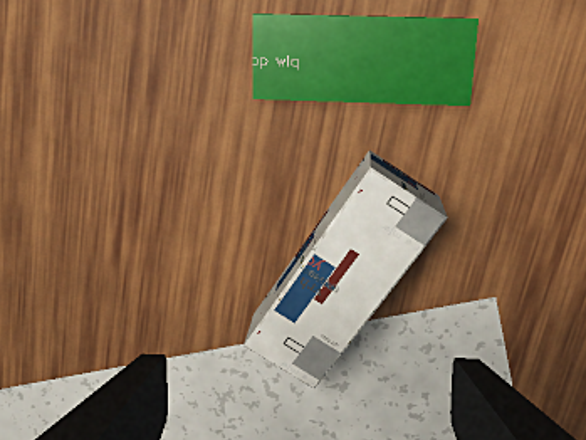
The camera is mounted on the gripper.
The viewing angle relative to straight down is 20°.
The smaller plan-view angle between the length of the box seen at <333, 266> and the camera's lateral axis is 57°.
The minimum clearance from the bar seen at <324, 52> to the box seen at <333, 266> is 0.016 m.
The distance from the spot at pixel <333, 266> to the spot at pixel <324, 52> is 0.068 m.
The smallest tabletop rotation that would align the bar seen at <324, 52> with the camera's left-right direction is 1°.
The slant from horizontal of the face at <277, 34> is 0°.
